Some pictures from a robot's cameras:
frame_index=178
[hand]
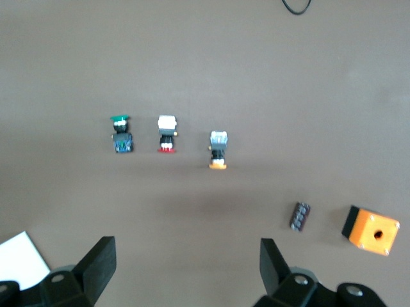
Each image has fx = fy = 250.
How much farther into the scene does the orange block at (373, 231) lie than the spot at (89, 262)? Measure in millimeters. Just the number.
412
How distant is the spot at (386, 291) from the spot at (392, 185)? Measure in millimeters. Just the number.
275
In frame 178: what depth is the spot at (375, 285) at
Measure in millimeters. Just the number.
616
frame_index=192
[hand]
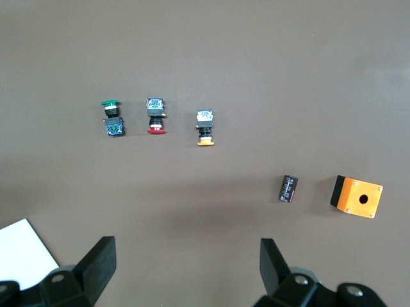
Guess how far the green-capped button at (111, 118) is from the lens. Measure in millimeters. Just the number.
555
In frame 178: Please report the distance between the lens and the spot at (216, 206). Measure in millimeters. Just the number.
578
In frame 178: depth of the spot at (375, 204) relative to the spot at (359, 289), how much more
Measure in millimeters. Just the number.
493
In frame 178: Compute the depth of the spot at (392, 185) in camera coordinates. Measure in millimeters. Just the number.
584
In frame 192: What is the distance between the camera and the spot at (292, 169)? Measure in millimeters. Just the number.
607
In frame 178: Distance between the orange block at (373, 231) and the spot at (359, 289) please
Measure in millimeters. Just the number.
541
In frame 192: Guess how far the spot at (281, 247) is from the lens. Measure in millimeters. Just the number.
625
